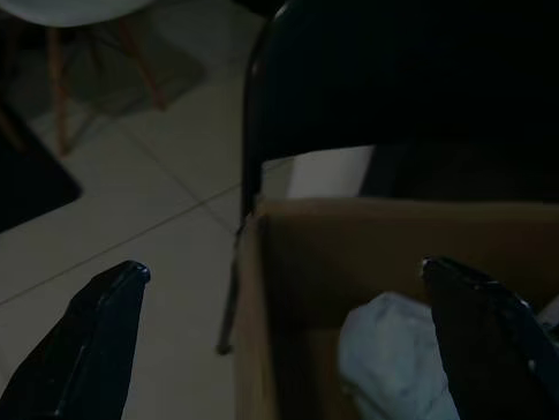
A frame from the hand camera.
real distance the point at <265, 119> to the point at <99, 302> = 39 cm
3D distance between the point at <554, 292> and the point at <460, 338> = 49 cm
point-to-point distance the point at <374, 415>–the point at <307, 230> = 17 cm
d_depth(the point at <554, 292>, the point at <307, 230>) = 10 cm
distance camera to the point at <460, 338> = 9 cm
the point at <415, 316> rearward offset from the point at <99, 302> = 38 cm
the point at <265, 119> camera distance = 45 cm
